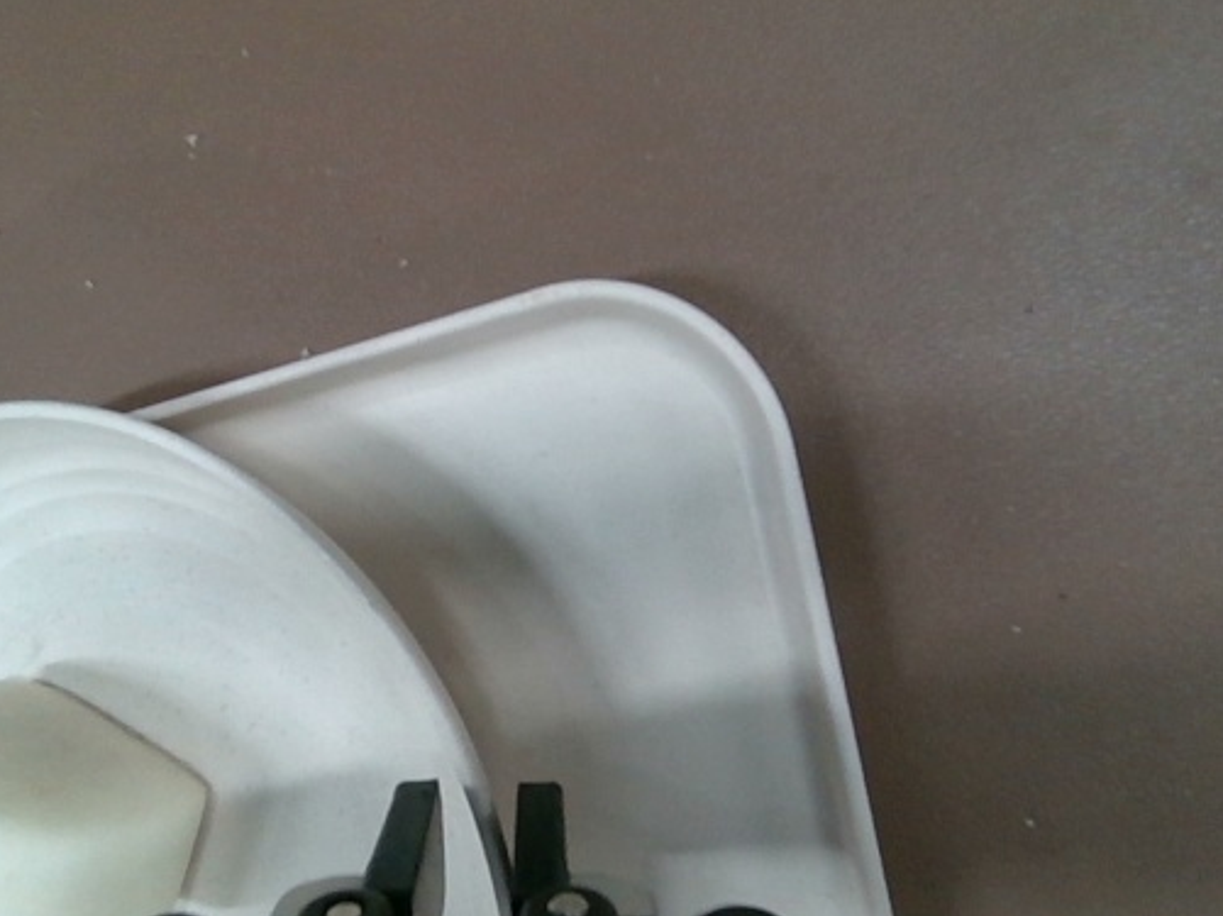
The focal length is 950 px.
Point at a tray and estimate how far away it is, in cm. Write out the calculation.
Position in the image: (726, 538)
Edges: (480, 746), (797, 464)
Span in pixels = √((797 − 480)² + (746 − 464)²) = 424 px
Real span ≈ 7.9 cm
Depth = focal length × real span / span in pixels = 950 × 7.9 / 424 = 17.7 cm
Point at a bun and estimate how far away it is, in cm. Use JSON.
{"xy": [45, 821], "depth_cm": 17.5}
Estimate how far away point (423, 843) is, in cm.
14.0
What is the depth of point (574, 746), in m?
0.173
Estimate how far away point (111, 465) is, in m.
0.195
